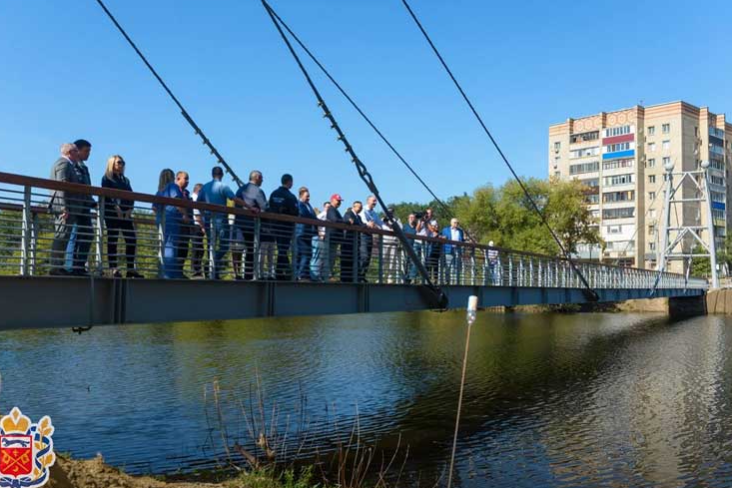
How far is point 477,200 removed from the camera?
188 feet

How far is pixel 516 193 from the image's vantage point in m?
56.4

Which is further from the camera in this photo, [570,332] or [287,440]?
[570,332]

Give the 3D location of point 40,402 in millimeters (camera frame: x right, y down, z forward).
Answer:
(-6522, 3181, 13443)

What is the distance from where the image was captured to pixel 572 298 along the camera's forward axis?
2544 cm

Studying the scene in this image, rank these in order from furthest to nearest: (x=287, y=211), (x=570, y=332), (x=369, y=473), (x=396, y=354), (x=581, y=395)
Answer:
(x=570, y=332) → (x=396, y=354) → (x=581, y=395) → (x=287, y=211) → (x=369, y=473)

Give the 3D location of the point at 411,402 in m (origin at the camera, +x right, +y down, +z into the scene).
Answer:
(1.04, 3.59, 15.29)

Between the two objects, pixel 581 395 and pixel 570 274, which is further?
pixel 570 274

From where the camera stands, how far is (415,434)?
1235 centimetres

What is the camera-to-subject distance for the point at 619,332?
35565 millimetres

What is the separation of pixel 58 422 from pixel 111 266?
13.3 feet

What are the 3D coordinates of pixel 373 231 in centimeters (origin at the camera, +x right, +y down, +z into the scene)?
(15, -25, 1315)

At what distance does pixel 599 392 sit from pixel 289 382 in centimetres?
788

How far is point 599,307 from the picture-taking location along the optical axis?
54.9 metres

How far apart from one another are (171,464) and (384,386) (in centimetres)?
814

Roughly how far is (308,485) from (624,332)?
101 feet

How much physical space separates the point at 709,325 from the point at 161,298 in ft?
124

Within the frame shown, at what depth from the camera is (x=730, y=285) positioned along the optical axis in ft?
200

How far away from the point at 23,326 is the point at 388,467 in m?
5.21

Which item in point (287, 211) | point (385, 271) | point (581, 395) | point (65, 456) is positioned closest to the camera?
point (65, 456)

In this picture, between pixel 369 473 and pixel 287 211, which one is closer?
pixel 369 473

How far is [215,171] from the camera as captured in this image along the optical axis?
429 inches

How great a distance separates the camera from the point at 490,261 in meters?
19.4
